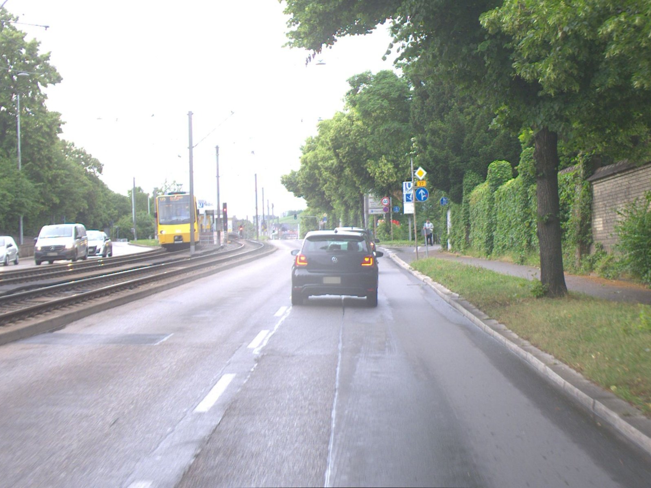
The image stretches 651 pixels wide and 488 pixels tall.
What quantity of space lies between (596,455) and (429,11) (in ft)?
44.2

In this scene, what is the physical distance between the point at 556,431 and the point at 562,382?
314 centimetres

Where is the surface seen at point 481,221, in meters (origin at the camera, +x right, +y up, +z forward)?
(6.74, 0.94, 60.08)

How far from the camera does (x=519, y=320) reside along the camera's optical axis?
64.1 ft

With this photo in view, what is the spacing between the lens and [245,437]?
9.89 m

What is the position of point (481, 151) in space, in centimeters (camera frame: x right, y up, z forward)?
(677, 401, 6048)

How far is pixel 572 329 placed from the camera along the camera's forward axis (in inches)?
646

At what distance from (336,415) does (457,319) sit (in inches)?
422

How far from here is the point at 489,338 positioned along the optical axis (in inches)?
710

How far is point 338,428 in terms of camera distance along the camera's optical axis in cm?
1026

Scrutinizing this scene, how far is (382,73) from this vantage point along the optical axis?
74.3 meters

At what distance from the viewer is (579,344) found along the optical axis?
1484cm

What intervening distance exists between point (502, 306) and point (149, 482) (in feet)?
48.1

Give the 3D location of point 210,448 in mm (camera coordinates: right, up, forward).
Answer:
(-760, -1346, 9243)

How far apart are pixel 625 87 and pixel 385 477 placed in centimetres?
1338

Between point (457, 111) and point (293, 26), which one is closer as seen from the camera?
point (293, 26)

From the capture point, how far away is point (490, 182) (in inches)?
2237

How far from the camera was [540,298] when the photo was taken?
71.3 feet

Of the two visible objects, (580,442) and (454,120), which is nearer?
(580,442)

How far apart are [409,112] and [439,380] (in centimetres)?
6202

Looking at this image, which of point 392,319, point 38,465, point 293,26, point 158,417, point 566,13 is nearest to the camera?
point 38,465

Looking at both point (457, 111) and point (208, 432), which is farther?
point (457, 111)

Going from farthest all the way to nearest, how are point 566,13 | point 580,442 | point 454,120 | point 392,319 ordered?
point 454,120
point 392,319
point 566,13
point 580,442
